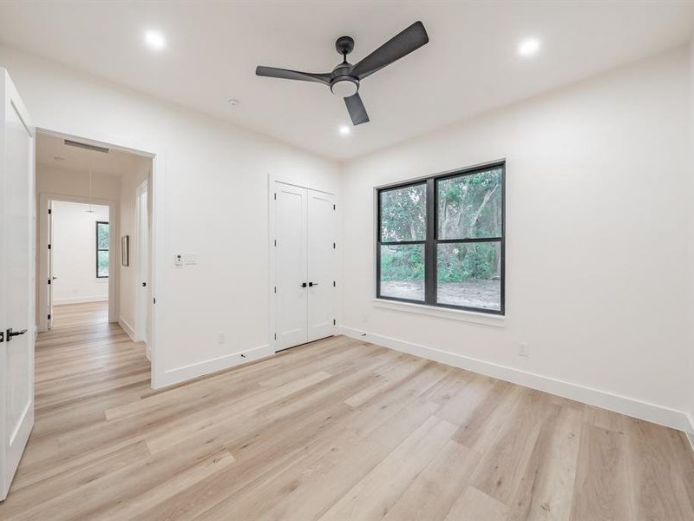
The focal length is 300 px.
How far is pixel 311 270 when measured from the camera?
4551 millimetres

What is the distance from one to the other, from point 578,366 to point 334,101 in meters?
3.45

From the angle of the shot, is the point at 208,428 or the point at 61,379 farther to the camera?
the point at 61,379

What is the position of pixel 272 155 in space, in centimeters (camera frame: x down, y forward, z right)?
(-140, 397, -100)

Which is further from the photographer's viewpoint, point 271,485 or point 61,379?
point 61,379

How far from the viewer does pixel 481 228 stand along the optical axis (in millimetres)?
3511

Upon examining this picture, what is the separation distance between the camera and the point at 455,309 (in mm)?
3677

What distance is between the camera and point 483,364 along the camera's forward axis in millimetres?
3367

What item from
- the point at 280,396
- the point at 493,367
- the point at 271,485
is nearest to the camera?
the point at 271,485

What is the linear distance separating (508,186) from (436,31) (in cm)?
174

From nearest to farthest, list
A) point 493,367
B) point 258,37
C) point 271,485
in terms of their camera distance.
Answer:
point 271,485
point 258,37
point 493,367

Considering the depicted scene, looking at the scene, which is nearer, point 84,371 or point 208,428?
point 208,428

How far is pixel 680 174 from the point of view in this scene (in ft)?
7.80

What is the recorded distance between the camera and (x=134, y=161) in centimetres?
455

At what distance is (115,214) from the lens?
5895 millimetres

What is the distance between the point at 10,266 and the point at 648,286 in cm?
445

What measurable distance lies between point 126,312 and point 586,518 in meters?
6.50

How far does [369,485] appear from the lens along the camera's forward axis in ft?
5.70

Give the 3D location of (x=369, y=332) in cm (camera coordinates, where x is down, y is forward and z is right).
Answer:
(110, 460, 34)

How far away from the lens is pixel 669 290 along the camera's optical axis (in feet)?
7.93

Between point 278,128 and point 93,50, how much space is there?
5.87 ft

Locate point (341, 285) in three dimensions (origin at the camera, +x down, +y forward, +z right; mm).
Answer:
(418, 5011, -100)

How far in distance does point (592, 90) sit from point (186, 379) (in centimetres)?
479
